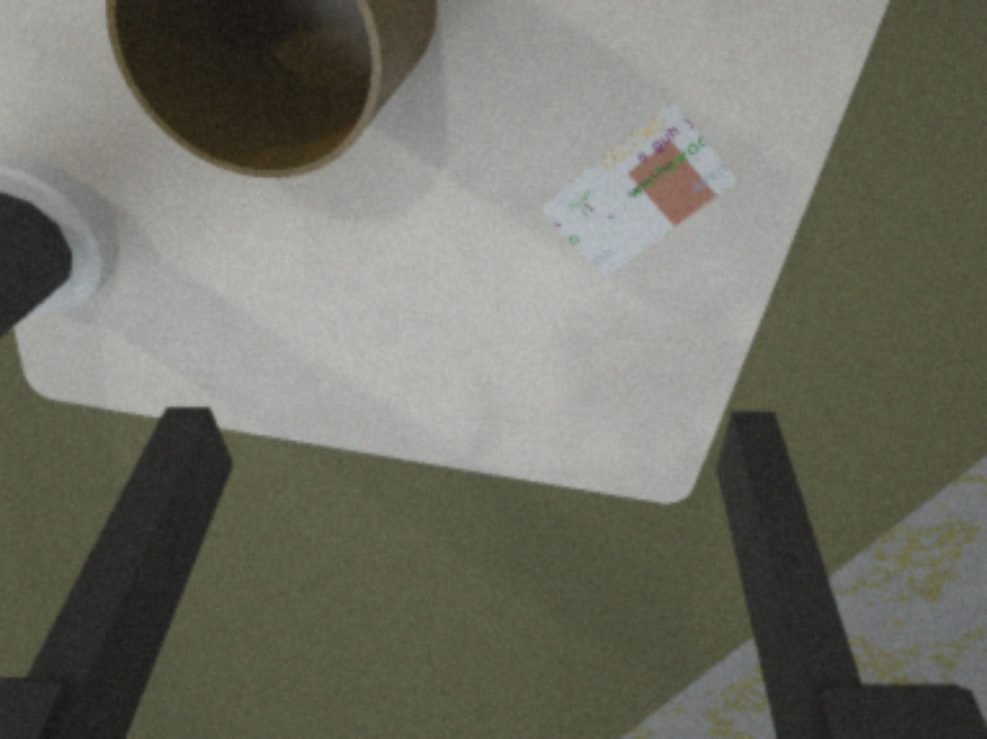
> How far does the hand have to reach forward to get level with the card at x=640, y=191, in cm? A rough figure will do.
25
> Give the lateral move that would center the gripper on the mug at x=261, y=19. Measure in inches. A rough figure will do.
5 left
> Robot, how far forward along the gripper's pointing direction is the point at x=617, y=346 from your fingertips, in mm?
231
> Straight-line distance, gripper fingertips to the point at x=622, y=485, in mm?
384
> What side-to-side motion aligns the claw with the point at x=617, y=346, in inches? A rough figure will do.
2 right
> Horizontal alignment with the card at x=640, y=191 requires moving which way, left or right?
right
